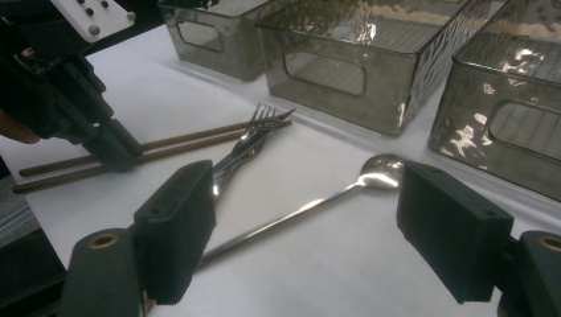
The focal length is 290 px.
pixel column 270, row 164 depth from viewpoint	245 mm
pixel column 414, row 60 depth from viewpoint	197 mm
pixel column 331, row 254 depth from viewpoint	182 mm
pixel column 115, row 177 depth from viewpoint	255 mm
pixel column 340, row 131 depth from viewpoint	263 mm
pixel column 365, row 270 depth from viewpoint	172 mm
